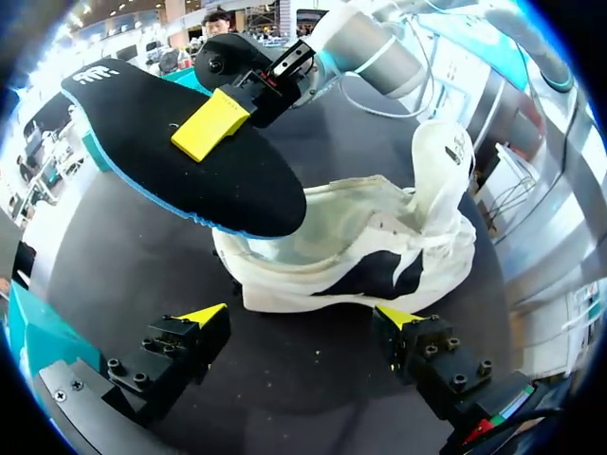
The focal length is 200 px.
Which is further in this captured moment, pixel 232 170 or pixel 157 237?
pixel 157 237

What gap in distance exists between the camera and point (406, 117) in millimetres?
465

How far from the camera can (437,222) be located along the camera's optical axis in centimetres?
11.5

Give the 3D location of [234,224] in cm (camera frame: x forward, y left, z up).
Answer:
(9.4, 3.3, 0.4)

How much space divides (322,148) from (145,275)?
355 mm

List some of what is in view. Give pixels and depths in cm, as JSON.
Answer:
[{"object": "shoe", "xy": [360, 246], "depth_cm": 12.3}, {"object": "insole", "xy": [181, 153], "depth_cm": 8.2}]

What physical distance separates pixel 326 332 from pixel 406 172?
0.978 feet

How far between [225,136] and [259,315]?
0.555ft

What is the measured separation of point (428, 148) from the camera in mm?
109

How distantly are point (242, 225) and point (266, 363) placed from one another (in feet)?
0.495

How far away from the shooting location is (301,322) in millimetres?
191

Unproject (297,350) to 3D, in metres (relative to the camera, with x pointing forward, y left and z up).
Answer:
(0.175, 0.005, -0.117)

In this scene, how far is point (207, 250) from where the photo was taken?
9.07 inches

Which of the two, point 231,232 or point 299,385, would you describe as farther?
point 299,385

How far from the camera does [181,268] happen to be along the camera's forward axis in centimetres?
21.6

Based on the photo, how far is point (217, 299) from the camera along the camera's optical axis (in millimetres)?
200

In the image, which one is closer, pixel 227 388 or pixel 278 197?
pixel 278 197

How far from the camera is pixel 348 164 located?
321 millimetres
